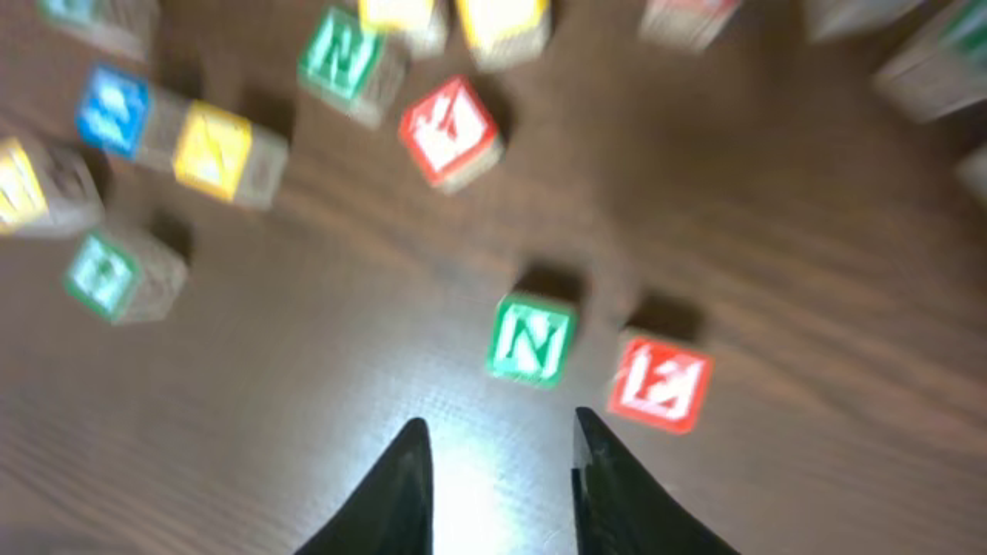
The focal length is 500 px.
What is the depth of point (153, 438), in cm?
25.3
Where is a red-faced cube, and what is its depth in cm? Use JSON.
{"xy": [663, 375], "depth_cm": 18.7}
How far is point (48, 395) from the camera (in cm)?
26.1
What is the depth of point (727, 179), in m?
0.211
